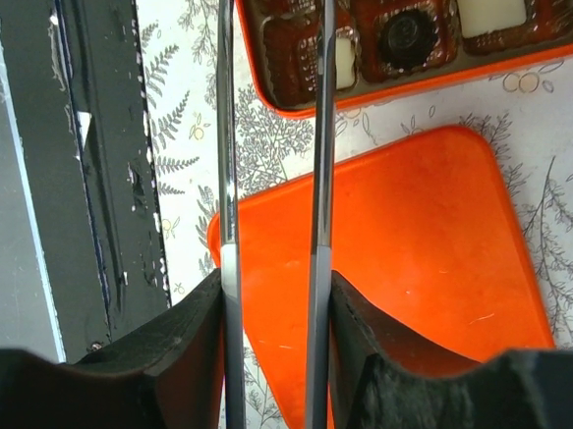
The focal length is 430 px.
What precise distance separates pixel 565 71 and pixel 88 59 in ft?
0.95

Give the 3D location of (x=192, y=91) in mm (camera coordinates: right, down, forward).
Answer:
(-62, -80, 278)

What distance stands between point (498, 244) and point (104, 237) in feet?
0.91

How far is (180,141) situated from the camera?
0.951ft

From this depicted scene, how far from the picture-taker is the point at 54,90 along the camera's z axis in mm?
309

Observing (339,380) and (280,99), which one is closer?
(339,380)

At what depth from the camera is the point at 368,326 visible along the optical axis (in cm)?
9.3

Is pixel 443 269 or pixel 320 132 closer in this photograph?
pixel 320 132

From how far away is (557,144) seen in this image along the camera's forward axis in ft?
0.72

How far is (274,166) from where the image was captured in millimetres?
273

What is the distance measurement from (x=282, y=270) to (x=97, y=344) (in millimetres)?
193

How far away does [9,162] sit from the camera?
34.1cm

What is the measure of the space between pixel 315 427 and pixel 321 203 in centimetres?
6.2

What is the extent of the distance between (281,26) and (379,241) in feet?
0.43

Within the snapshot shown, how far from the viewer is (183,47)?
0.895 feet

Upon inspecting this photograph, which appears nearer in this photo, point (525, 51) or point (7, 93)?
point (525, 51)

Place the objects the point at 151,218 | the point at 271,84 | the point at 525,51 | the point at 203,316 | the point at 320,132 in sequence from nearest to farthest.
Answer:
the point at 203,316, the point at 320,132, the point at 525,51, the point at 271,84, the point at 151,218

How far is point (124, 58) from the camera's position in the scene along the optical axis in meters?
0.29

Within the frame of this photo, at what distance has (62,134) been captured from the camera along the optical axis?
0.32 m

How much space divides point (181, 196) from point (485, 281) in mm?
203

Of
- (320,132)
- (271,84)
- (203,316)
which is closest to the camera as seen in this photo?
(203,316)

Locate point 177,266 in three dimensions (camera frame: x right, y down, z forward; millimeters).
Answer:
(-82, 39, 316)

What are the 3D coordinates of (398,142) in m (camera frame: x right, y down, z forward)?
(0.062, -0.040, 0.239)
